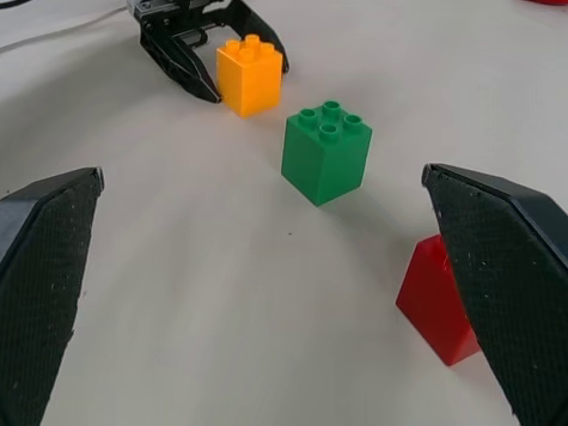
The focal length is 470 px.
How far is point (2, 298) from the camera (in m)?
0.060
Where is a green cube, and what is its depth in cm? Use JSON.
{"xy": [328, 139], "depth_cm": 22.9}
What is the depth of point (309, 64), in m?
0.382
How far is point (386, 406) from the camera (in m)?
0.164
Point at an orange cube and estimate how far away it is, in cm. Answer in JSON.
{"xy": [251, 62], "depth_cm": 29.5}
